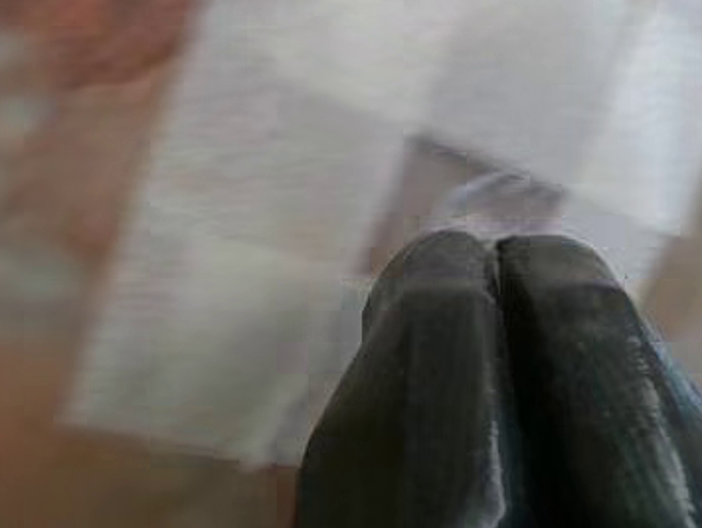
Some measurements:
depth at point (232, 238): 10.6cm
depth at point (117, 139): 9.5cm
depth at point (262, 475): 12.4cm
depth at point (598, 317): 7.6cm
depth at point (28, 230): 9.4cm
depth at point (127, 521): 11.6cm
